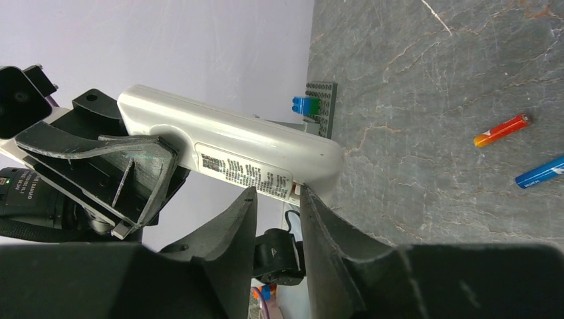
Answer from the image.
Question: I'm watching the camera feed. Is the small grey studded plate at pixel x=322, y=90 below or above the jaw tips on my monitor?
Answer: above

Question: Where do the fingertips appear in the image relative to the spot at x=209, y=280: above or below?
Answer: above

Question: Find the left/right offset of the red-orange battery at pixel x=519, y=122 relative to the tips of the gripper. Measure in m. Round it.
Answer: right by 0.19

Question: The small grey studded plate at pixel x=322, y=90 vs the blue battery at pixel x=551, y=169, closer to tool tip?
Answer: blue battery

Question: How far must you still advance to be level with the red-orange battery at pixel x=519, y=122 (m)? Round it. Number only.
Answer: 0.08

